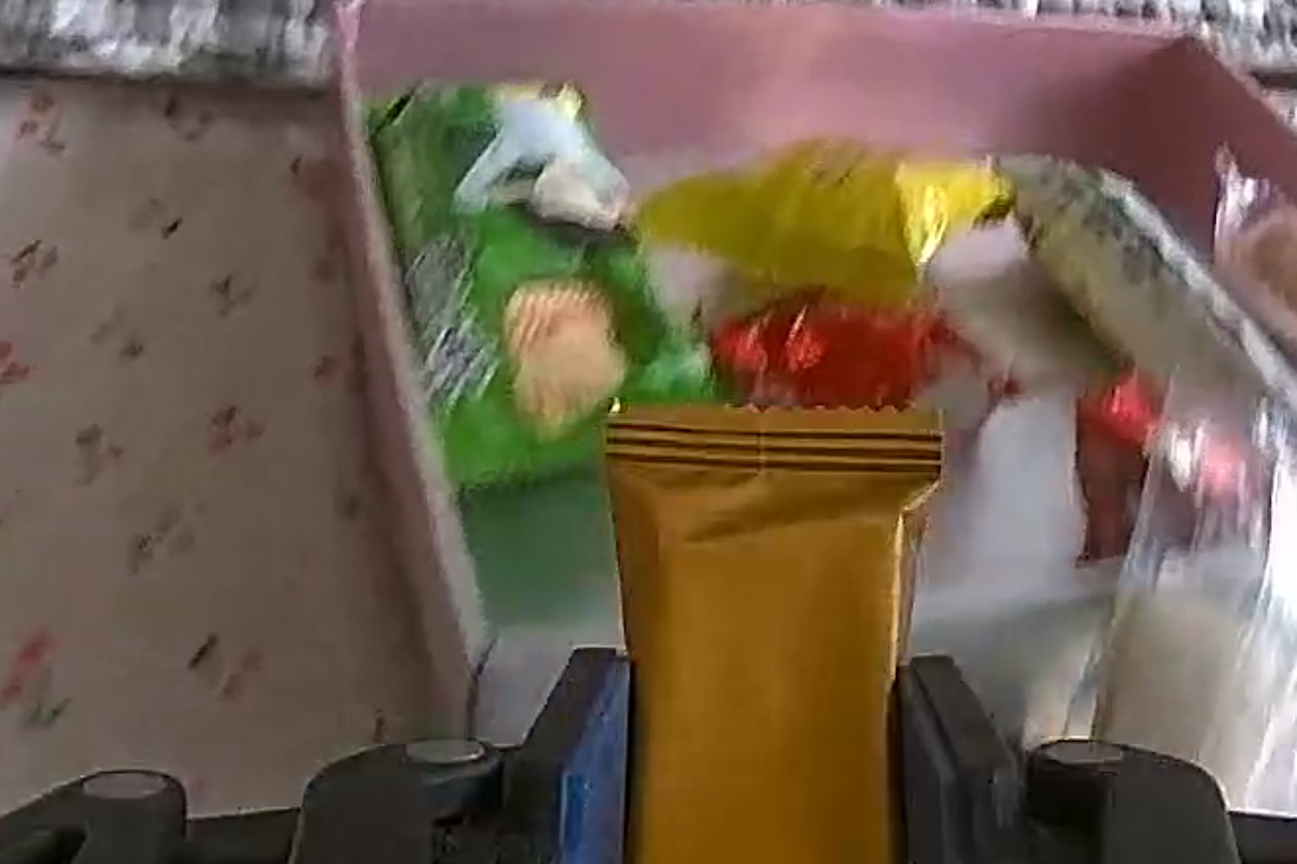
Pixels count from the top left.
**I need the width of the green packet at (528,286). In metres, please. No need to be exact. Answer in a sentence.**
Side to side, the width of the green packet at (528,286) is about 0.05 m.

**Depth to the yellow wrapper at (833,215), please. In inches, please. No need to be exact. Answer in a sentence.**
In camera coordinates, the yellow wrapper at (833,215) has a depth of 12 in.

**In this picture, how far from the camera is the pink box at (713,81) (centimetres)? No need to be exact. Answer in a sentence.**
The z-distance from the camera to the pink box at (713,81) is 38 cm.

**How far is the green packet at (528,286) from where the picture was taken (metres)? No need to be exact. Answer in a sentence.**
Measured from the camera, the green packet at (528,286) is 0.27 m away.

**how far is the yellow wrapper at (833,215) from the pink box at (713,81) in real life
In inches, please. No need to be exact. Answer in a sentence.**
A string stretched from the pink box at (713,81) to the yellow wrapper at (833,215) would measure 4 in.

